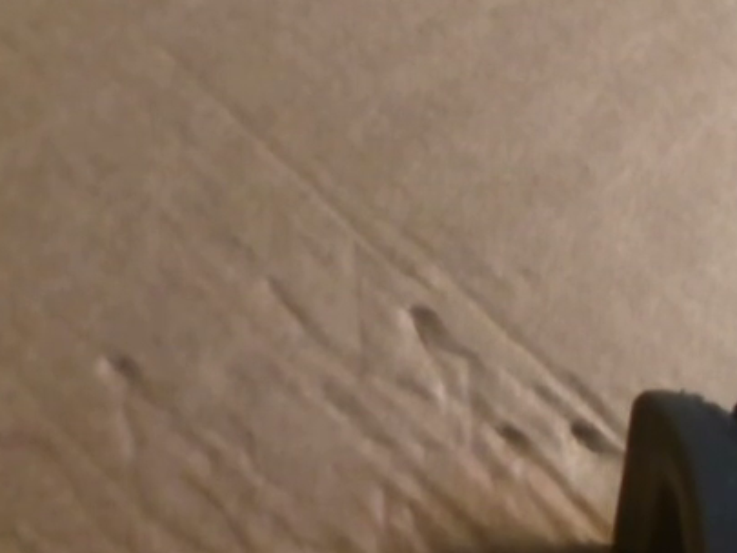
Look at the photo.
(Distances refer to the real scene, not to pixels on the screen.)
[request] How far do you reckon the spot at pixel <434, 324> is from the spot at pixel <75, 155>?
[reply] approximately 61 millimeters
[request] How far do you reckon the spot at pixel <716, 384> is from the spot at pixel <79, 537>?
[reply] approximately 105 millimeters
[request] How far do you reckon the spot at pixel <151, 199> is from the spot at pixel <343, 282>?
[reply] approximately 32 millimeters
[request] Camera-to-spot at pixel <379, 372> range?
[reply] approximately 163 millimeters
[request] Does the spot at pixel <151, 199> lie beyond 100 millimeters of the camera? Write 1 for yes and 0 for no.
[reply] 1
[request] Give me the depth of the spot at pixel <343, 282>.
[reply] approximately 169 millimeters
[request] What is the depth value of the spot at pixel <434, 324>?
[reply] approximately 171 millimeters
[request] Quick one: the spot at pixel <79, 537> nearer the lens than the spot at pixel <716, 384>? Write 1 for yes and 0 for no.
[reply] 1
